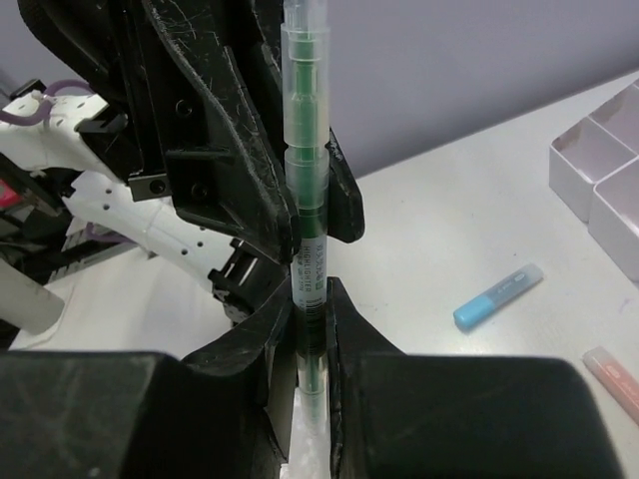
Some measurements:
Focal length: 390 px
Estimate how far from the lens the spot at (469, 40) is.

61.4 cm.

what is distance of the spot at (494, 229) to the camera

53.5 cm.

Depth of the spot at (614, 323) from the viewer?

40.5 cm.

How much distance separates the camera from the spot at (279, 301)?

11.4 cm.

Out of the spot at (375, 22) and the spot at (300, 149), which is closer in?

The spot at (300, 149).

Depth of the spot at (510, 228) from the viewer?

52.7 cm.

